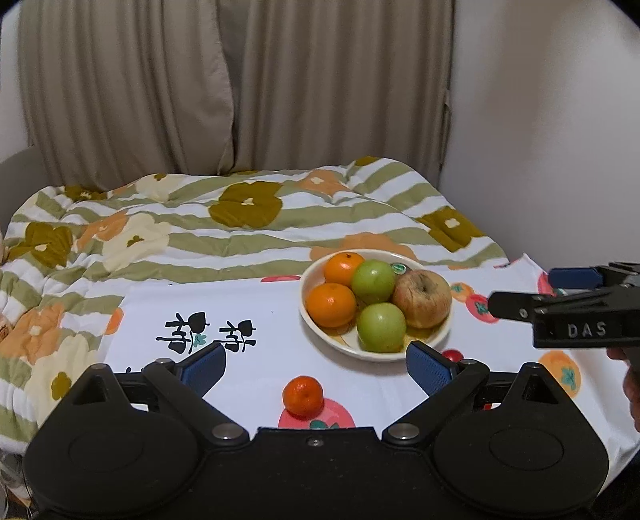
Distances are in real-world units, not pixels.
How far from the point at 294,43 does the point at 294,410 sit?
1312 millimetres

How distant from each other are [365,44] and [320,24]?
0.218 metres

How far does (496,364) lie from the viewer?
31.5 cm

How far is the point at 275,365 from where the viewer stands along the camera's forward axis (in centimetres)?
31.9

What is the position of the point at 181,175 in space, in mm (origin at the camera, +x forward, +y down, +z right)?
(1124, -434, -571)

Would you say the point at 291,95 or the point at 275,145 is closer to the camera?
the point at 291,95

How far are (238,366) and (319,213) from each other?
0.653 meters

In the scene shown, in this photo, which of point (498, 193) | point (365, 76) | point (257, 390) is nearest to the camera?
point (257, 390)

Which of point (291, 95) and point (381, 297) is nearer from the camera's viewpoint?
point (381, 297)

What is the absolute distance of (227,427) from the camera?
0.207 feet

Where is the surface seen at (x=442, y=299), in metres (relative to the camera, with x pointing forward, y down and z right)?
(0.317, 0.024, 0.143)

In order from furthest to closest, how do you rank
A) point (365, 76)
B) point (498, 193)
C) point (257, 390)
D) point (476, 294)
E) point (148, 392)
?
1. point (365, 76)
2. point (498, 193)
3. point (476, 294)
4. point (257, 390)
5. point (148, 392)

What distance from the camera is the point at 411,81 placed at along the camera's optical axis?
1.120 metres

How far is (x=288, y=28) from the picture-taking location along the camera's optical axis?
906mm

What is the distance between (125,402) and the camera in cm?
6.6

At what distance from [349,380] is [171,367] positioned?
238 mm

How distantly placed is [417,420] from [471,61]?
146.3 centimetres

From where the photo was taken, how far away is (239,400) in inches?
11.06

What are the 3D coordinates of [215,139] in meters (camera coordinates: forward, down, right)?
(1.063, -0.560, -0.402)

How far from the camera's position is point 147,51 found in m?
0.840

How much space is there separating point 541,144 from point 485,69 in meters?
0.441

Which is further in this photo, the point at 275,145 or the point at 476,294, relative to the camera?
the point at 275,145

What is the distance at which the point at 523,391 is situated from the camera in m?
0.070
